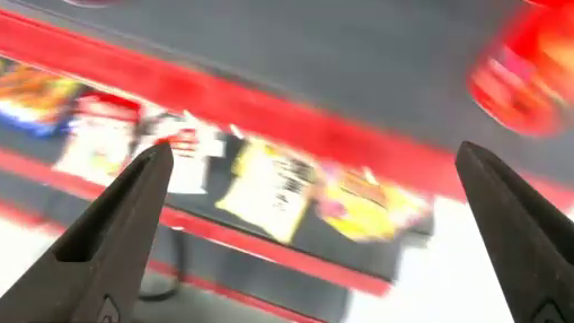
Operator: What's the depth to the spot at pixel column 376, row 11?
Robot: Roughly 12.6 inches.
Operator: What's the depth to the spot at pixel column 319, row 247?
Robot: Roughly 25.3 inches.
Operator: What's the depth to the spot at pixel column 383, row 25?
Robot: Roughly 12.3 inches.
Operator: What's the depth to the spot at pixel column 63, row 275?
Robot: Roughly 2.9 inches.
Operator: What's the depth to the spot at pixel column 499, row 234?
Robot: Roughly 4.0 inches.
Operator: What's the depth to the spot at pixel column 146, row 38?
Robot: Roughly 11.0 inches.
